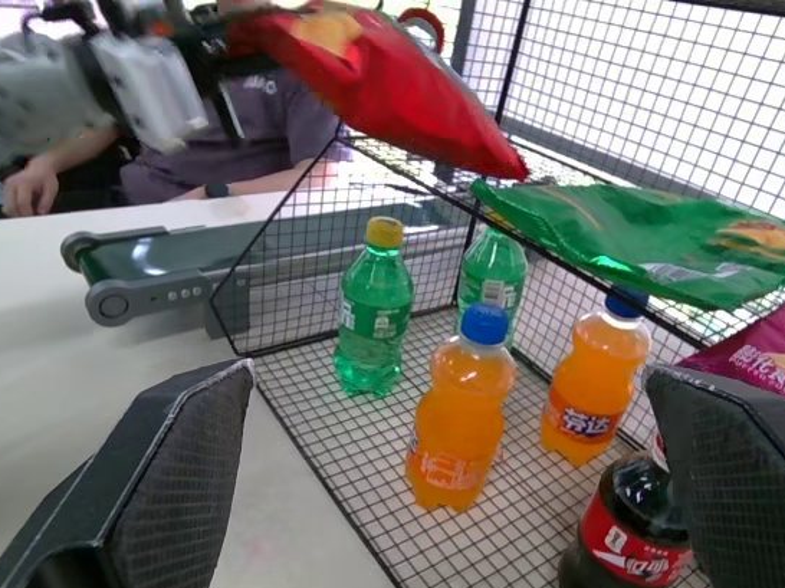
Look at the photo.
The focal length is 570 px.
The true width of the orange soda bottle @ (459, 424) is 2 in.
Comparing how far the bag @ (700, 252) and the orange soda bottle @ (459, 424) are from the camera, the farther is the orange soda bottle.
